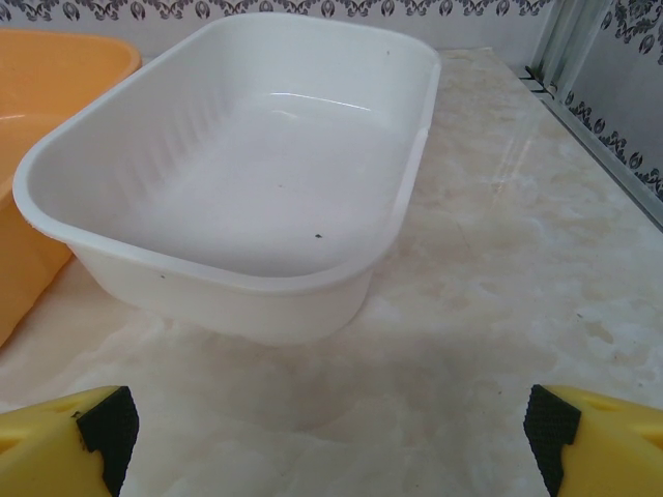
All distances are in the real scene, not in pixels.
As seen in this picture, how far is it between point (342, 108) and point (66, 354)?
0.249m

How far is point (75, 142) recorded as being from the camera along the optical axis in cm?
18.8

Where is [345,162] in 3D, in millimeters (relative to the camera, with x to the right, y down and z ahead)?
(10, -64, 286)

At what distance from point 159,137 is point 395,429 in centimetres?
20.7

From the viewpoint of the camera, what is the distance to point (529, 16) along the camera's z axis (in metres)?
0.423

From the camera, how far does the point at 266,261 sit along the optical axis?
8.78 inches

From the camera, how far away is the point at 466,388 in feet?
0.590

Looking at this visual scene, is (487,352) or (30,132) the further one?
(30,132)

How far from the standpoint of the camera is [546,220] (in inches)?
10.13

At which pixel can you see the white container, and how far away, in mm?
[238, 176], 272 mm

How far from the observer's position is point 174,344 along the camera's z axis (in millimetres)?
191

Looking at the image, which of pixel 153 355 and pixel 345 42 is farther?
pixel 345 42

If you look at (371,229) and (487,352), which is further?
(371,229)

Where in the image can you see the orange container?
[41,93]

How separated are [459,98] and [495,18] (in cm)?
13.4

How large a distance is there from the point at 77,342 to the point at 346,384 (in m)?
0.128

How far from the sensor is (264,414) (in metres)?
0.170

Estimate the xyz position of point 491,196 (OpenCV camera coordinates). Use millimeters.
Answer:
(107, -38, 272)

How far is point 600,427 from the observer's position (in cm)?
7.0
